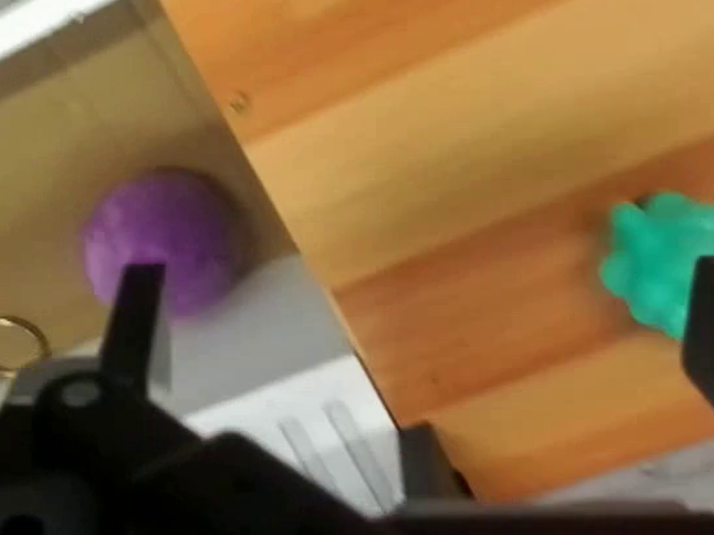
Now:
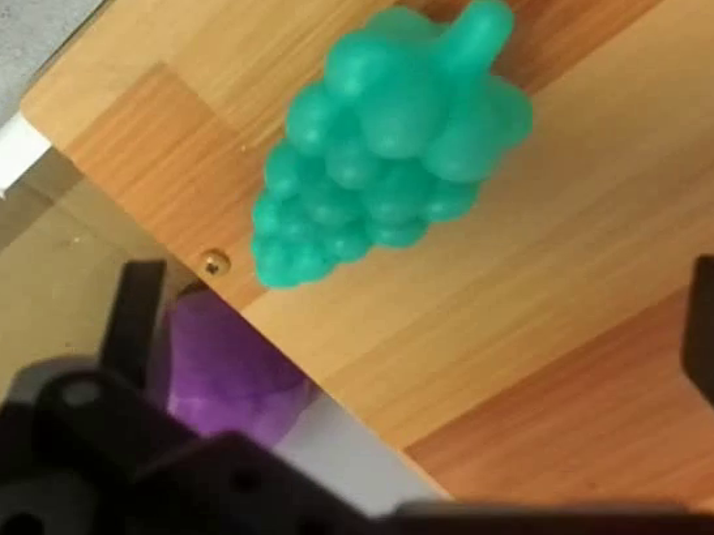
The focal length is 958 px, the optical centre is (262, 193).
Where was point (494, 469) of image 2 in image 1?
[397, 319]
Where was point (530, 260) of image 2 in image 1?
[469, 152]
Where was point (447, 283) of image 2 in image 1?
[405, 158]
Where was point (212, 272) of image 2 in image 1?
[234, 108]
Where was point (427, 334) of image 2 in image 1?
[380, 196]
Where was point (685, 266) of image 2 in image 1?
[572, 180]
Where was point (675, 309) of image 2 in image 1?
[557, 212]
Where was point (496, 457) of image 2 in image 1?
[401, 309]
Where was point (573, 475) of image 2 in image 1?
[453, 335]
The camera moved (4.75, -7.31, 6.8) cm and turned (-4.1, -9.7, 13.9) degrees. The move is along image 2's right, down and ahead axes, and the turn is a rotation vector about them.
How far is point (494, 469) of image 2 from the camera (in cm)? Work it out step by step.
In image 1: (397, 319)
Lens distortion: small
Without the rotation = (397, 319) rotated by (4.1, 9.7, -13.9) degrees = (585, 197)
Disparity in y = 197 - 469 = -272 px
Pixels from centre = 197 - 193 = 4 px
Depth = (focal length * move down - pixels from centre * move ahead) / disparity = (958 * (-7.31) - 4 * 6.8) / (-272) = (-7002.98 - 27.2) / (-272) = -7030.18 / (-272) = 25.8 cm
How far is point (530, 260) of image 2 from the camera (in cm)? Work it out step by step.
In image 1: (469, 152)
Lens distortion: small
Without the rotation = (469, 152) rotated by (4.1, 9.7, -13.9) degrees = (622, 8)
Disparity in y = 8 - 260 = -252 px
Pixels from centre = 8 - 193 = -185 px
Depth = (focal length * move down - pixels from centre * move ahead) / disparity = (958 * (-7.31) - (-185) * 6.8) / (-252) = (-7002.98 - (-1258)) / (-252) = -5744.98 / (-252) = 22.8 cm
